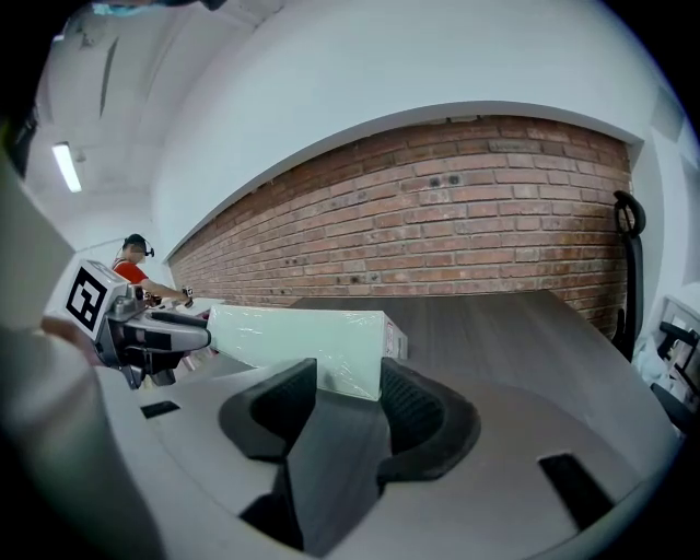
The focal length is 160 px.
The depth of pixel 335,429 is 22.6cm.
From the viewpoint of this photo, pixel 254,271 is 106.9cm away.
From the viewpoint of this photo, pixel 331,199 is 69.9cm away.
Pixel 333,270 appears at a camera distance of 80.5cm.
From the camera's viewpoint, the closer of pixel 327,322 and pixel 279,241 is pixel 327,322.
The distance between the lens and pixel 304,284 is 90.5cm.
Measured point to point, pixel 254,271 and pixel 333,270 are 64.2cm apart.
